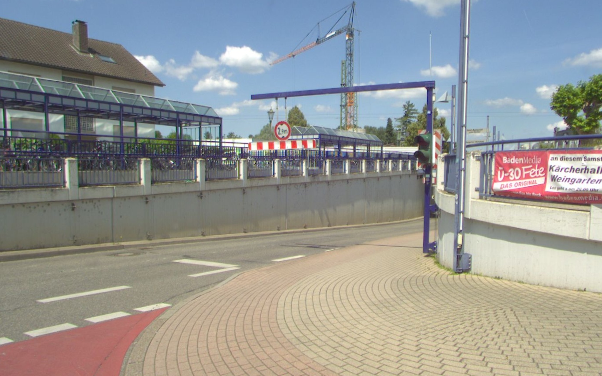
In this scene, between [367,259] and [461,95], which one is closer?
[461,95]

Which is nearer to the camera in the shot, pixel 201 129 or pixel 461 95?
pixel 461 95

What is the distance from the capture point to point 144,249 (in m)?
13.7

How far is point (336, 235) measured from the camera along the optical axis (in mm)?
21370

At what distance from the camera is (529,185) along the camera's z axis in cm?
642

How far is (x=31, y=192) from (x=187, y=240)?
214 inches

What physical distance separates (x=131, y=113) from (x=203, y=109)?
432 centimetres

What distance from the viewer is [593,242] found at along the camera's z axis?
17.8ft

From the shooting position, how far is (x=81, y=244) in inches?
509

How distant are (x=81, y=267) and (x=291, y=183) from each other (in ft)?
43.1

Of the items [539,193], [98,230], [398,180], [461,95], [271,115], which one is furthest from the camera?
[398,180]

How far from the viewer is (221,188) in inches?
704

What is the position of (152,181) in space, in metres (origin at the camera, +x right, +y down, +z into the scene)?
(-5.15, -0.21, 15.12)

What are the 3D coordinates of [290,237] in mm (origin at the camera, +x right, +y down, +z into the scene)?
(-479, 2134, 19344)

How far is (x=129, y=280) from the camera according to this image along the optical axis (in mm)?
8563

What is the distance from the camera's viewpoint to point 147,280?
28.0 feet

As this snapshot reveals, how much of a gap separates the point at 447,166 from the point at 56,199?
10.5 meters

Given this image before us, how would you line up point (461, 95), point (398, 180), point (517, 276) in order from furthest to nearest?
point (398, 180) > point (461, 95) > point (517, 276)

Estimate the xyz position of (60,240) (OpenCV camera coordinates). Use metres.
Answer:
(-6.86, 1.44, 12.50)

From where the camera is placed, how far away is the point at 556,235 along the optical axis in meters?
5.89

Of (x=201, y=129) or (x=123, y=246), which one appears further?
(x=201, y=129)

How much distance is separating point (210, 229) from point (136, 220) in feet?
11.6

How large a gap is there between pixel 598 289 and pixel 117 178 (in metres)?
13.3
